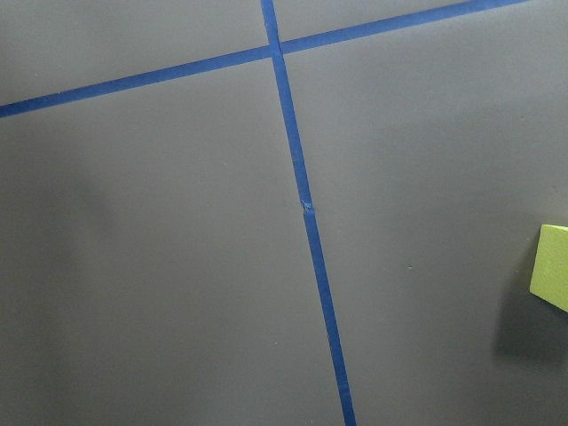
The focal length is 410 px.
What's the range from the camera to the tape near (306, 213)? Roughly 358 millimeters
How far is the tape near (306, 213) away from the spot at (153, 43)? Roughly 193 millimeters
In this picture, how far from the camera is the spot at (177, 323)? Roughly 373 millimeters
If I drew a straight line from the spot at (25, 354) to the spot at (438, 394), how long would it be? Roughly 381 millimeters
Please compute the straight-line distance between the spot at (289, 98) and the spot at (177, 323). Roughly 223 millimeters
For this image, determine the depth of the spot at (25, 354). Roughly 381 millimeters
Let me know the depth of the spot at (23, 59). Roughly 352 millimeters
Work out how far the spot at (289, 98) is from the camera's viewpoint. Roughly 348 millimeters
